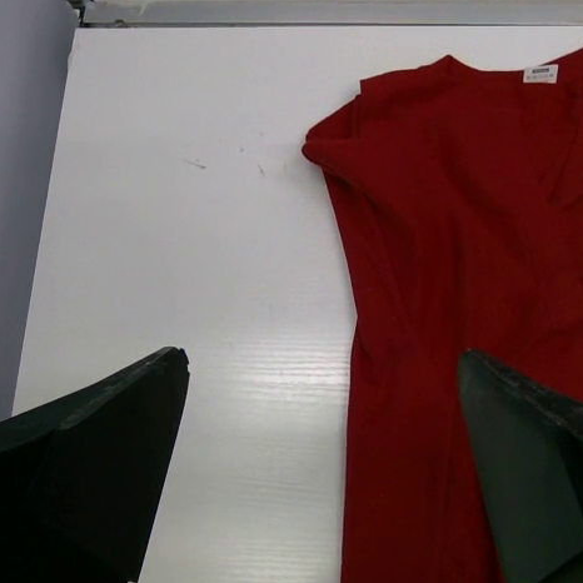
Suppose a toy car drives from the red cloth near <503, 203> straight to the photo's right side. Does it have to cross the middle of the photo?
no
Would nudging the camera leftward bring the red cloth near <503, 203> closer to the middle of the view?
no
